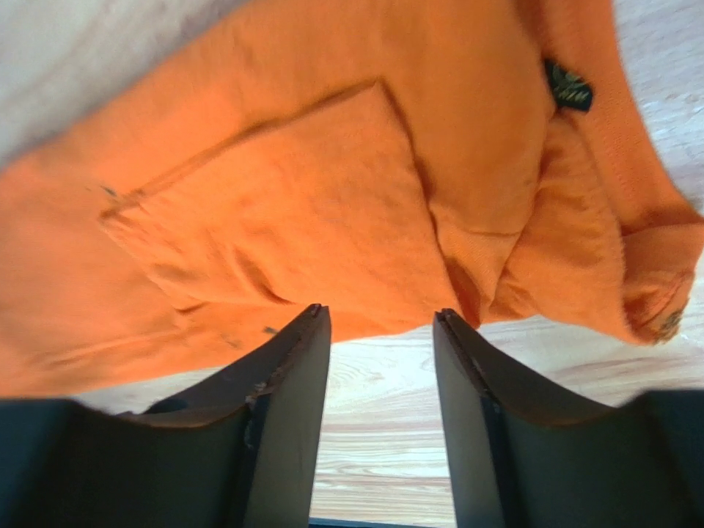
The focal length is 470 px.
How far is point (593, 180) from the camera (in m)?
0.163
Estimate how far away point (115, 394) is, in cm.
39.7
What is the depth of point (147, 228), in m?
0.249
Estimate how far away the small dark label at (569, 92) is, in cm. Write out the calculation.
Physical span ≈ 1.7 cm
Endpoints: (547, 79), (590, 104)
Apparent span = √((590 − 547)² + (104 − 79)²) = 50 px
Depth = focal length × physical span ÷ apparent span = 470 × 1.7 ÷ 50 = 16.0 cm
